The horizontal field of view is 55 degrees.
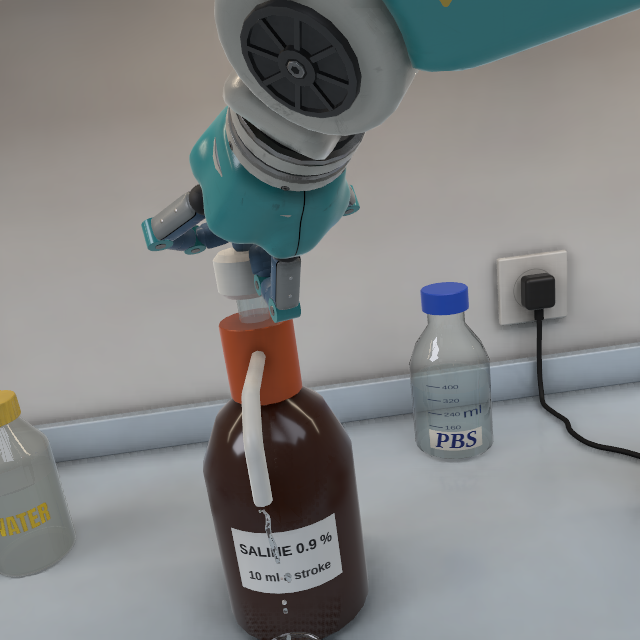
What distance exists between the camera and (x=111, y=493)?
0.68m

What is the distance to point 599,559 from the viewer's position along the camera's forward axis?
487mm

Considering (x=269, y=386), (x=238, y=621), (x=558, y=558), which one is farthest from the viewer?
(x=558, y=558)

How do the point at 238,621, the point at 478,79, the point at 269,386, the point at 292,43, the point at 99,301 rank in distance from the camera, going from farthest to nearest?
the point at 99,301 > the point at 478,79 > the point at 238,621 > the point at 269,386 > the point at 292,43

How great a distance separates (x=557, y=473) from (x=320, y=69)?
53.3 cm

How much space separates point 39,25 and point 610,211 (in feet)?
2.19

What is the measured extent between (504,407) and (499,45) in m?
0.65

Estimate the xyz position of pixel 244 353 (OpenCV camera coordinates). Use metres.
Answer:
(-0.050, 0.022, 0.406)

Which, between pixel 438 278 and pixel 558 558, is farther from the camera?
pixel 438 278

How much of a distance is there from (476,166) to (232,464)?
46.2 centimetres

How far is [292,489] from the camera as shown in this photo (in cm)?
40.3

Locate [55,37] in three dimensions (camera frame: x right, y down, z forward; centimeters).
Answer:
(-27.6, -29.5, 63.6)

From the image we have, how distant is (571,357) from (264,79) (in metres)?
0.66

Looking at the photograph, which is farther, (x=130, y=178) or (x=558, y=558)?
(x=130, y=178)

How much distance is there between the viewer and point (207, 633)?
46.5 cm

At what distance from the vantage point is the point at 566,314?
747mm

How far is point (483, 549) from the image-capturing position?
20.29 inches

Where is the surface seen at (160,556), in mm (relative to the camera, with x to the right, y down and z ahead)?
(-147, 218, 561)

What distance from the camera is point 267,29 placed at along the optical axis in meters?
0.18

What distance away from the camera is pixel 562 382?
0.77 meters

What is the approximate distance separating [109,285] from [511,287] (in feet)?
1.57

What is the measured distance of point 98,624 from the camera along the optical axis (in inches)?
19.23

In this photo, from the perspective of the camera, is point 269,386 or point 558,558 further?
point 558,558
